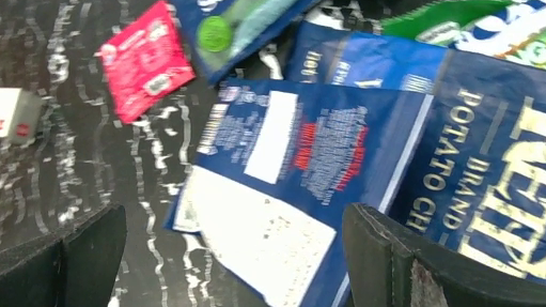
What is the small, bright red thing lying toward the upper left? It looks like a small red packet or sachet.
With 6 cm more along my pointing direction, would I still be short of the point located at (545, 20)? yes
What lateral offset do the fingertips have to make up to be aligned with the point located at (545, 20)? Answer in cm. right by 15.6
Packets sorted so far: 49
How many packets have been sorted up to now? 49 packets
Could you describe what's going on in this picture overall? Several colourful packets and bags lie on a dark surface with pale, streaky veins running across it. Most of the larger ones are dark blue, with a small red packet and some green ones near the top. Two dark gripper fingers reach in from the bottom corners.
